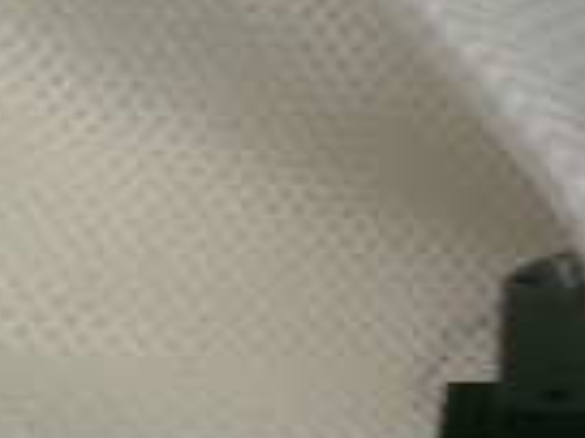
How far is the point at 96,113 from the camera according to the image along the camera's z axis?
0.200 metres

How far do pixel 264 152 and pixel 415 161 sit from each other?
30 mm

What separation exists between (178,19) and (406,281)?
6.8cm

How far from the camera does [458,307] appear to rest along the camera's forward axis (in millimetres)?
187

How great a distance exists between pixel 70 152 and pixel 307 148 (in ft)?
0.146

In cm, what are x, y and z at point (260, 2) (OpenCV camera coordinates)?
(-0.5, -4.2, 19.7)

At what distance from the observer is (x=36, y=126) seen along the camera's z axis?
0.652ft

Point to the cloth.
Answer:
(53, 195)

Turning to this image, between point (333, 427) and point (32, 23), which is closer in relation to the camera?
point (333, 427)

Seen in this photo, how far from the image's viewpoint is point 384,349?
0.607 feet

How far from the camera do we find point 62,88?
0.659 feet

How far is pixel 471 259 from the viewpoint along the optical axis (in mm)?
191

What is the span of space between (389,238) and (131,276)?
5.0 cm

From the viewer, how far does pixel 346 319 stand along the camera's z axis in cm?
18.8

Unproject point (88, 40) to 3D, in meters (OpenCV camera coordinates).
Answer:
(-0.038, -0.034, 0.202)

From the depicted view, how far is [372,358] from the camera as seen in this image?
185 millimetres
